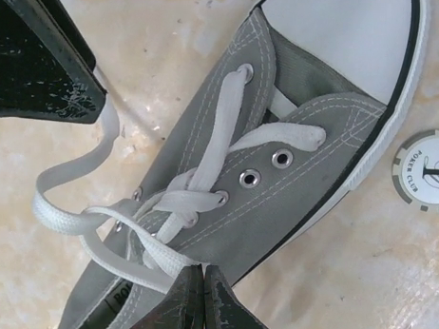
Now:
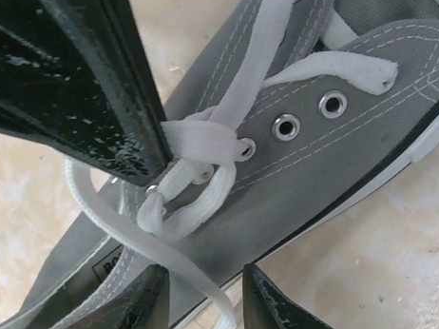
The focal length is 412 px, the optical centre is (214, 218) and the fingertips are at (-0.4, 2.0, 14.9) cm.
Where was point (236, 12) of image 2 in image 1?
[201, 91]
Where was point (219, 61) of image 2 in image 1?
[193, 129]
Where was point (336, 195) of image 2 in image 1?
[294, 223]
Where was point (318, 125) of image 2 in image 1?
[273, 174]
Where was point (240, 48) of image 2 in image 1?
[208, 120]
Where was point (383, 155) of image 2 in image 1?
[325, 190]
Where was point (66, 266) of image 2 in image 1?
[87, 302]
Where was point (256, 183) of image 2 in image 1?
[231, 221]
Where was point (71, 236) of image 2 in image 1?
[87, 277]
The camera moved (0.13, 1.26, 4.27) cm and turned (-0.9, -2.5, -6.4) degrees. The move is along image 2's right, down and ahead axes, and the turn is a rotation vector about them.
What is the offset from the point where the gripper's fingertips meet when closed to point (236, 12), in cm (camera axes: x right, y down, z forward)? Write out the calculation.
Match in image 1: (201, 91)
Lens distortion: small
Without the rotation = (201, 91) rotated by (0.9, 2.5, 6.4) degrees = (234, 84)
Shift in y = 84 - 12 = 72 px
Pixels from centre = 84 - 218 = -134 px
Depth = (focal length · move down - pixels from centre · move ahead) / shift = (412 · 1.26 - (-134) · 4.27) / 72 = (519.12 - (-572.18)) / 72 = 1091.3 / 72 = 15.2 cm
Right of the camera = (x - centre x) · depth / focal length = (236 - 214) · 15.2 / 412 = 0.8 cm
Down from the camera = (y - centre y) · depth / focal length = (12 - 218) · 15.2 / 412 = -7.6 cm
Offset = (right, down, depth) - fingertips = (0.8, -7.6, 15.2) - (-0.4, 2.0, 14.9) = (1.2, -9.6, 0.3) cm
Between the fingers? no
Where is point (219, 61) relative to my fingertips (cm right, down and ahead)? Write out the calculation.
Match in image 1: (193, 129)
Lens distortion: small
Without the rotation = (193, 129) rotated by (0.9, 2.5, 6.4) degrees = (221, 121)
Shift in y = 121 - 61 = 60 px
Pixels from centre = 121 - 218 = -97 px
Depth = (focal length · move down - pixels from centre · move ahead) / shift = (412 · 1.26 - (-97) · 4.27) / 60 = (519.12 - (-414.19)) / 60 = 933.31 / 60 = 15.6 cm
Right of the camera = (x - centre x) · depth / focal length = (219 - 214) · 15.6 / 412 = 0.2 cm
Down from the camera = (y - centre y) · depth / focal length = (61 - 218) · 15.6 / 412 = -5.9 cm
Offset = (right, down, depth) - fingertips = (0.2, -5.9, 15.6) - (-0.4, 2.0, 14.9) = (0.6, -7.9, 0.7) cm
Between the fingers? no
